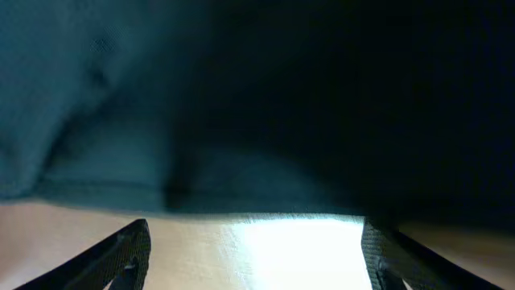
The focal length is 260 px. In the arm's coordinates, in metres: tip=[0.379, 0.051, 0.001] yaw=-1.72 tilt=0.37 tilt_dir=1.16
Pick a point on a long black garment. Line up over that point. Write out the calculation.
Long black garment: at (308, 105)
Going straight down, the gripper lands at: (269, 214)
Error right in the picture ≈ 0.012 m
Error up in the picture ≈ 0.046 m
Picture right, in the arm's axes = (cos(yaw), sin(yaw)) = (cos(-1.72), sin(-1.72)) = (-0.149, -0.989)
Picture up, in the arm's axes = (-sin(yaw), cos(yaw)) = (0.989, -0.149)
Move = error right · picture right + error up · picture up = 0.012 · (-0.149, -0.989) + 0.046 · (0.989, -0.149) = (0.044, -0.019) m
New position = tip + move = (0.379, 0.051) + (0.044, -0.019) = (0.423, 0.032) m
Distance to move = √(0.044² + (-0.019)²) = 0.048 m
Lined up before the move (within 0.02 m)? 0.048 ≥ 0.02, so no
